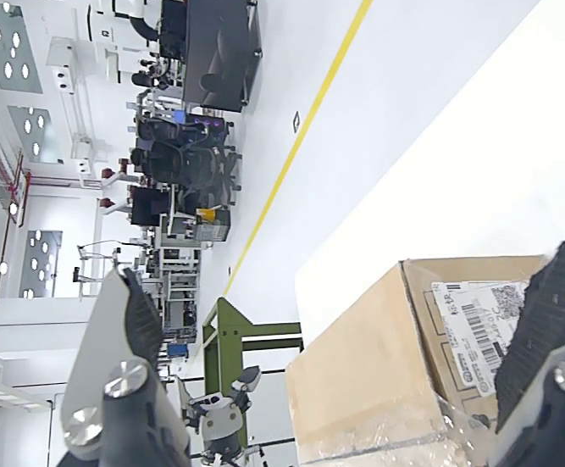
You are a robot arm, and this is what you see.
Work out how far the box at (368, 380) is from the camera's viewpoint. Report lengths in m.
0.328

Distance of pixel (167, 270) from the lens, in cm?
600.1

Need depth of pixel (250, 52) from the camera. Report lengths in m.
4.005

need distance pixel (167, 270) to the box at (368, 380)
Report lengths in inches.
233.9

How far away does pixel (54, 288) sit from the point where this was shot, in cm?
635.1

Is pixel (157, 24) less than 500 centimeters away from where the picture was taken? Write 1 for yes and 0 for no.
1

